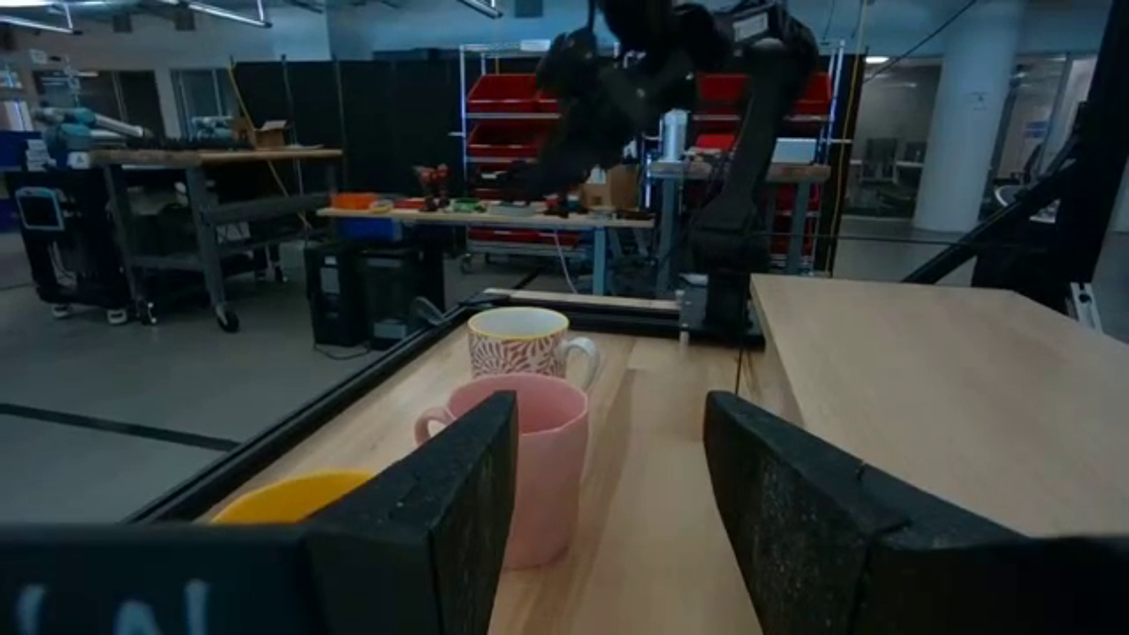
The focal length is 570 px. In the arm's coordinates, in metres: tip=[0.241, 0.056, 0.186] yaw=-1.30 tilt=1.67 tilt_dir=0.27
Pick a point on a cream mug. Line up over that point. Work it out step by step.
Cream mug: pixel (526, 344)
Where the gripper would land: below the image
Error right in the image ≈ -0.042 m
Error up in the image ≈ 0.331 m
Image right, in the arm's axes = (cos(yaw), sin(yaw)) = (cos(-1.30), sin(-1.30)) = (0.267, -0.964)
Image up, in the arm's axes = (-sin(yaw), cos(yaw)) = (0.964, 0.267)
Move = error right × image right + error up × image up = -0.042 × (0.267, -0.964) + 0.331 × (0.964, 0.267) = (0.308, 0.129) m
New position = tip + move = (0.241, 0.056) + (0.308, 0.129) = (0.549, 0.185) m
Length of the move = √(0.308² + 0.129²) = 0.334 m
Lined up before moving (within 0.02 m)? 0.334 ≥ 0.02, so no
